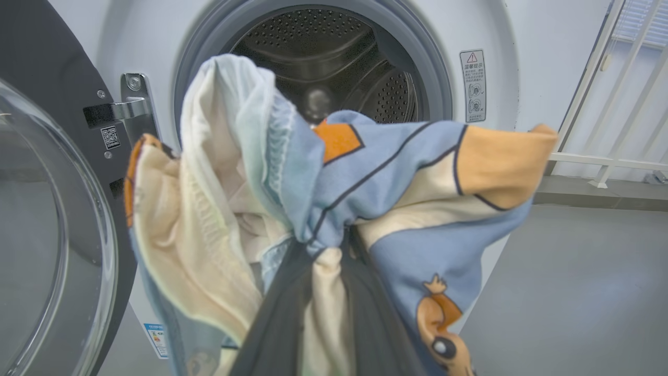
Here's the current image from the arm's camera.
### Distance of point x=127, y=129 relative to the washing machine door @ x=47, y=235 (inches)?
Approx. 4.6 in

### What depth would a depth sensor at the camera report for the washing machine door @ x=47, y=235 (inches)?
Approx. 7.3 in

### Please determine whether point x=390, y=209 is closer to the camera than point x=127, y=129. (Y/N)
Y

